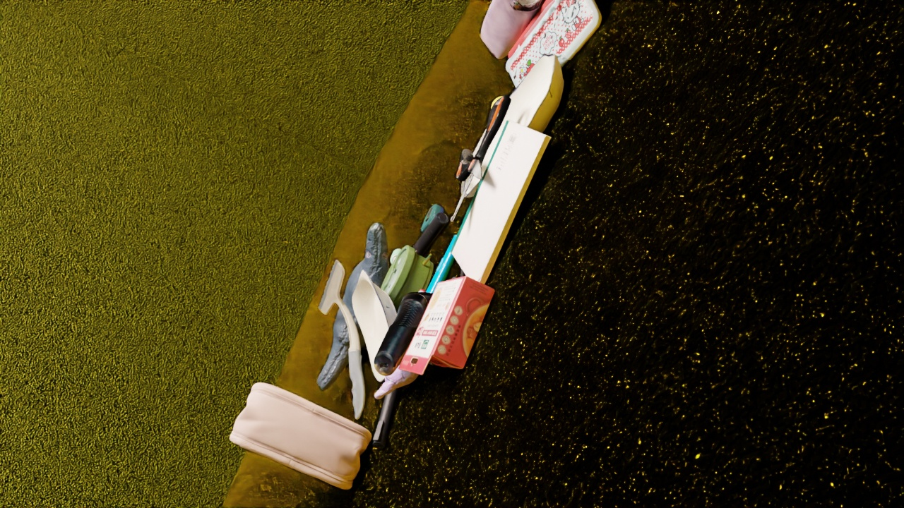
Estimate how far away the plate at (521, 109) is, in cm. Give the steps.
Edges: (556, 56), (461, 197)
Actual span across the view ≈ 25.4 cm
Span in pixels = sqrt((556 - 461)^2 + (197 - 56)^2) = 170 px
Focal length ≈ 650 px
Distance = focal length * actual span / span in pixels = 650 * 25.4 / 170 = 97.1 cm
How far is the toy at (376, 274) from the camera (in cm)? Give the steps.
Edges: (385, 231), (320, 388)
Actual span across the view ≈ 33.4 cm
Span in pixels = sqrt((385 - 320)^2 + (388 - 231)^2) = 170 px
Distance = focal length * actual span / span in pixels = 650 * 33.4 / 170 = 127.7 cm
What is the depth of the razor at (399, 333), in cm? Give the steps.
Edges: (420, 291), (381, 374)
Actual span across the view ≈ 12.7 cm
Span in pixels = sqrt((420 - 381)^2 + (374 - 291)^2) = 92 px
Distance = focal length * actual span / span in pixels = 650 * 12.7 / 92 = 89.7 cm
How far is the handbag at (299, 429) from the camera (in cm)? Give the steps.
Edges: (239, 414), (360, 464)
Actual span across the view ≈ 20.5 cm
Span in pixels = sqrt((360 - 239)^2 + (464 - 414)^2) = 131 px
Distance = focal length * actual span / span in pixels = 650 * 20.5 / 131 = 101.7 cm
